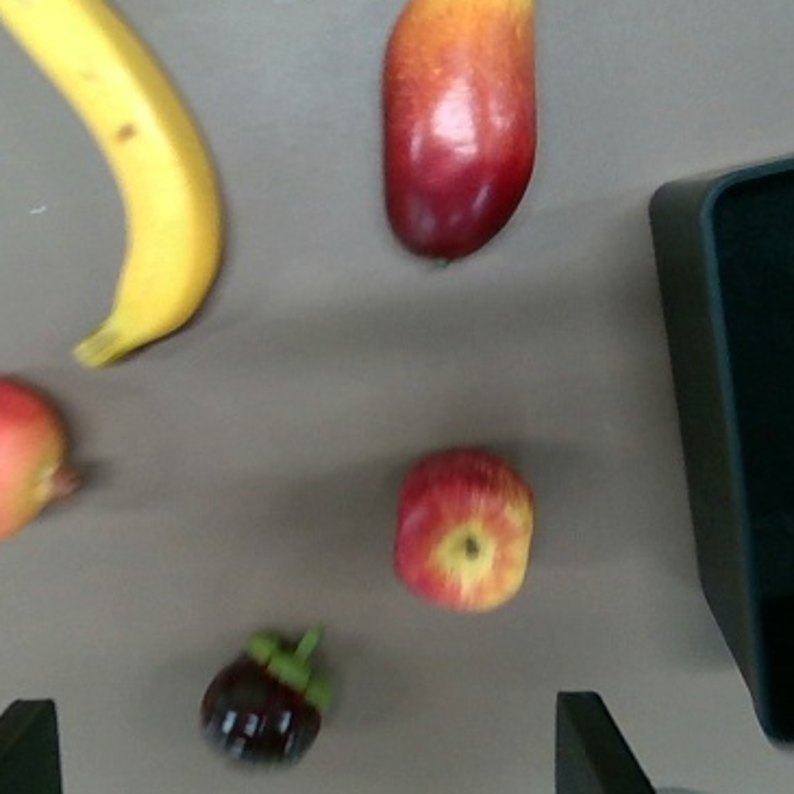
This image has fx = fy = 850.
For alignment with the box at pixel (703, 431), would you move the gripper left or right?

right

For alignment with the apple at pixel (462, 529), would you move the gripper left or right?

right

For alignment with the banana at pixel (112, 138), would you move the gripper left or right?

left

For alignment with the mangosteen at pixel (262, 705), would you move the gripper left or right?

left

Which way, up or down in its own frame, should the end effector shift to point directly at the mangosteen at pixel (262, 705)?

down

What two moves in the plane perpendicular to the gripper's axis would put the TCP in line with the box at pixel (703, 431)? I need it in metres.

right 0.153 metres, then up 0.030 metres

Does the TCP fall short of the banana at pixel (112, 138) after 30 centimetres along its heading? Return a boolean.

false

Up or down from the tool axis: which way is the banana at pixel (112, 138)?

up

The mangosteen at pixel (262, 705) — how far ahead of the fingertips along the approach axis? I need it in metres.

roughly 0.239 metres

